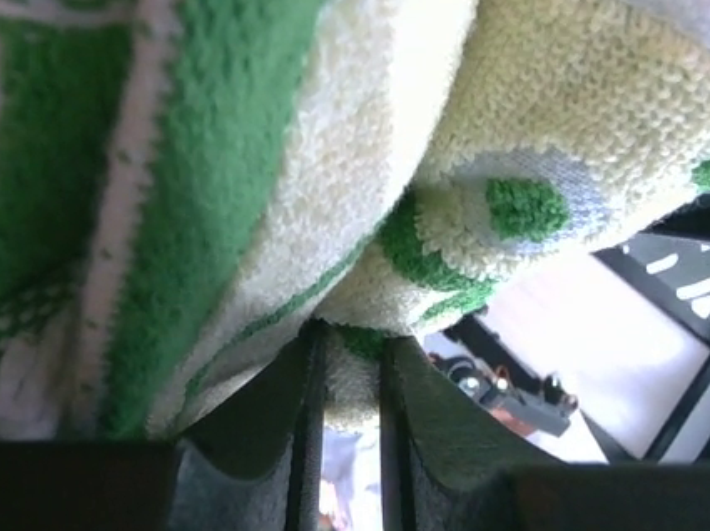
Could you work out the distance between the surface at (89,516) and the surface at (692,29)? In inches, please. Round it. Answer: roughly 3 inches
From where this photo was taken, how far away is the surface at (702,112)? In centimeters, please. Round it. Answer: About 8 centimeters from the camera.
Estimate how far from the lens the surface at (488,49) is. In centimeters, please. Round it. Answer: Somewhere near 9 centimeters.
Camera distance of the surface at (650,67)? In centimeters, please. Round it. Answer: 8 centimeters.
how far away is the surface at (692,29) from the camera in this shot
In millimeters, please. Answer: About 71 millimeters from the camera.
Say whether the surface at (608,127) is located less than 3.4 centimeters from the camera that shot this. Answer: no
